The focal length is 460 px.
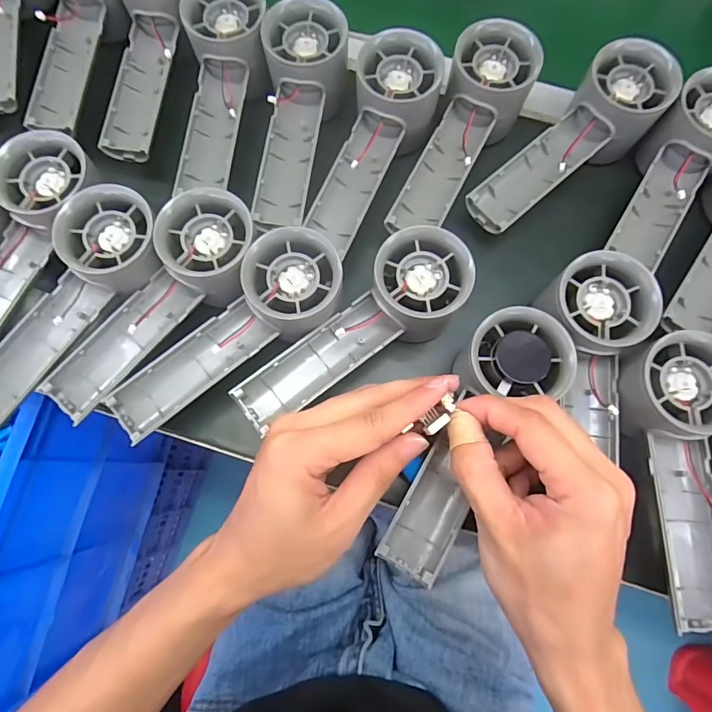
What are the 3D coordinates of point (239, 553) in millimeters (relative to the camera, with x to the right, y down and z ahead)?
(-57, 97, 224)

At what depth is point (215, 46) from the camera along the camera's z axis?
1.013ft

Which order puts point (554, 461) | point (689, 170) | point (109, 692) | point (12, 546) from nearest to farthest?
point (554, 461), point (109, 692), point (689, 170), point (12, 546)

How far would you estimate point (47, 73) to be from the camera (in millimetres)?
327

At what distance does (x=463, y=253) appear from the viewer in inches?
10.54

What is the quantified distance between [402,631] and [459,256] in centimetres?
31.1

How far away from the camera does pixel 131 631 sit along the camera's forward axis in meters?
0.239

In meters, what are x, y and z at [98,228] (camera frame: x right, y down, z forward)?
(-0.157, -0.078, 0.279)

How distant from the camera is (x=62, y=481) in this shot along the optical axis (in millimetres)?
481

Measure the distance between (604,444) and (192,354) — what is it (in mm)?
255

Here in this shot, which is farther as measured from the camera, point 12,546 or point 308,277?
point 12,546

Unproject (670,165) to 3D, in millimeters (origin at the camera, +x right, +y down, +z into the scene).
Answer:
(214, -130, 312)

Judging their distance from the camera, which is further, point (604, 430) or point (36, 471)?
point (36, 471)

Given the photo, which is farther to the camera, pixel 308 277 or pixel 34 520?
pixel 34 520

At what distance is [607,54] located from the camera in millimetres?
299

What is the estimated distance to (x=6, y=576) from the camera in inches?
16.64

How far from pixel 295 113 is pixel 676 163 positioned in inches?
10.34

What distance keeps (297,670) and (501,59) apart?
1.619ft

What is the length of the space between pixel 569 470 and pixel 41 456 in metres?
0.462

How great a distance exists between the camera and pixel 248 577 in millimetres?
221

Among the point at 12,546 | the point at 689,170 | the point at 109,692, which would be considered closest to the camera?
the point at 109,692

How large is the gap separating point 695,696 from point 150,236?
1167 millimetres

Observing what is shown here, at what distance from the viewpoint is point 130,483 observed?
0.633 metres
